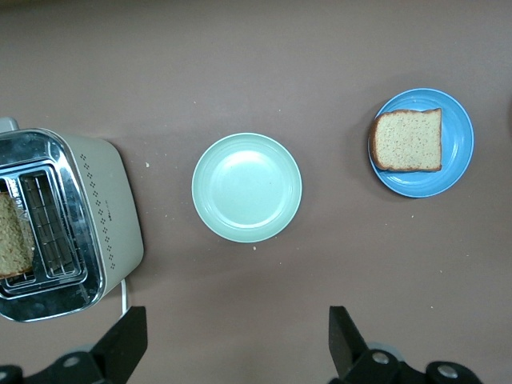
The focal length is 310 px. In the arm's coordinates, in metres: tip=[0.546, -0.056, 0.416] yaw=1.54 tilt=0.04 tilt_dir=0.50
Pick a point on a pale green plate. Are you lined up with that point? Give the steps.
Pale green plate: pixel (246, 180)
Spot straight below the gripper: (248, 201)
Offset right in the image ≈ -0.004 m
Offset up in the image ≈ 0.040 m
Image right, in the arm's axes = (cos(yaw), sin(yaw)) = (cos(1.54), sin(1.54)) = (0.031, 1.000)
Image up, in the arm's axes = (-sin(yaw), cos(yaw)) = (-1.000, 0.031)
Move = offset right × image right + offset up × image up = -0.004 × (0.031, 1.000) + 0.040 × (-1.000, 0.031) = (-0.040, -0.003) m
New position = tip + move = (0.546, -0.056) + (-0.040, -0.003) = (0.506, -0.059) m
Distance to move = √((-0.040)² + (-0.003)²) = 0.040 m
Lined up (within 0.02 m)? 0.040 ≥ 0.02, so no
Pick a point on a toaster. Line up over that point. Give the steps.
Toaster: pixel (66, 184)
Spot straight below the gripper: (248, 201)
Offset right in the image ≈ -0.229 m
Offset up in the image ≈ 0.052 m
Image right, in the arm's axes = (cos(yaw), sin(yaw)) = (cos(1.54), sin(1.54)) = (0.031, 1.000)
Image up, in the arm's axes = (-sin(yaw), cos(yaw)) = (-1.000, 0.031)
Move = offset right × image right + offset up × image up = -0.229 × (0.031, 1.000) + 0.052 × (-1.000, 0.031) = (-0.059, -0.227) m
New position = tip + move = (0.546, -0.056) + (-0.059, -0.227) = (0.487, -0.283) m
Distance to move = √((-0.059)² + (-0.227)²) = 0.235 m
Lined up before moving (within 0.02 m)? 0.235 ≥ 0.02, so no
